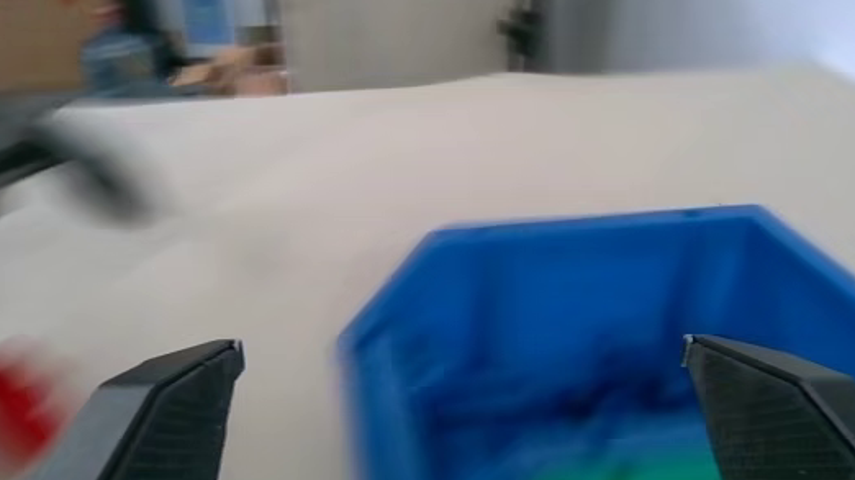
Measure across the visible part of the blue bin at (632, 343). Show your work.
Real span ≈ 18.6 cm
Endpoints: (356, 437), (846, 271)
Span in the image = sqrt((846 - 356)^2 + (437 - 271)^2) = 517 px
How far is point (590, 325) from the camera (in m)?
0.270
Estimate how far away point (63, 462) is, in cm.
6.2
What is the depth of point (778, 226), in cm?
26.0
